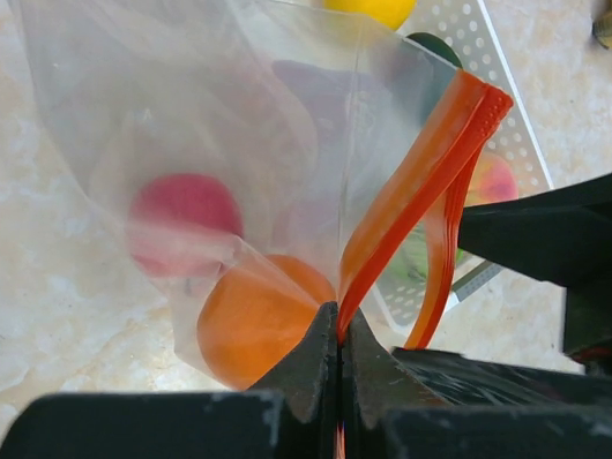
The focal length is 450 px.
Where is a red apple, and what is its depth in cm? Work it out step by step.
Location: (184, 215)
Endpoints: (127, 224), (241, 224)
Size in the image = 241 - 127 = 114 px
Actual size ≈ 8.6 cm
Distance from the camera = focal length · actual size / size in the image = 450 · 8.6 / 114 = 33.9 cm
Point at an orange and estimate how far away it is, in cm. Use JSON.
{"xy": [260, 309], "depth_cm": 21.6}
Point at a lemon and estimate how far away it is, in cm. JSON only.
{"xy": [388, 1], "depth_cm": 36.0}
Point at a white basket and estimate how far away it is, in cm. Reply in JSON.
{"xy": [450, 10], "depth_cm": 39.8}
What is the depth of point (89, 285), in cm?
33.0
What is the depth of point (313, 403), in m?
0.072
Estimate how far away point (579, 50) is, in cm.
54.1
